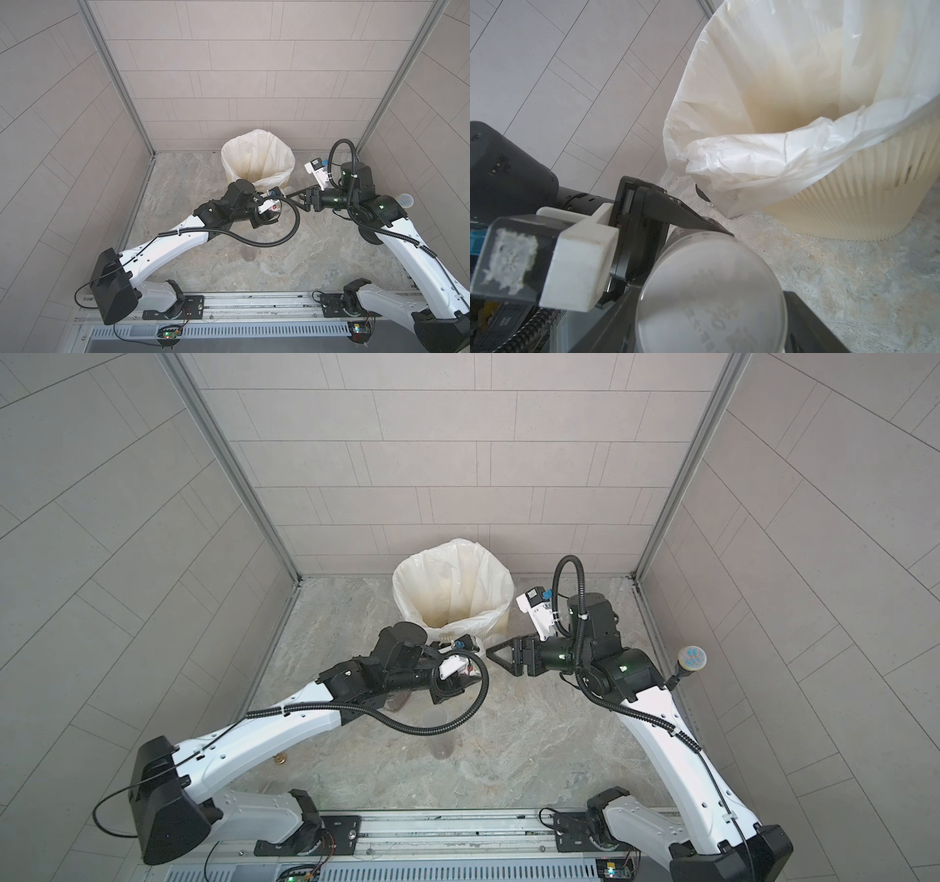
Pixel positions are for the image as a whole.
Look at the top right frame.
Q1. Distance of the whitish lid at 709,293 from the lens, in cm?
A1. about 7.8 cm

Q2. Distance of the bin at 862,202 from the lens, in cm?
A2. about 17.9 cm

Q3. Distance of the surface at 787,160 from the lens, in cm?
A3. about 11.3 cm

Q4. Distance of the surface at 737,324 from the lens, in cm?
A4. about 7.6 cm

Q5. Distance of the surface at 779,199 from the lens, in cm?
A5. about 16.1 cm

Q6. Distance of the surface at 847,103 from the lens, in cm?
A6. about 31.4 cm

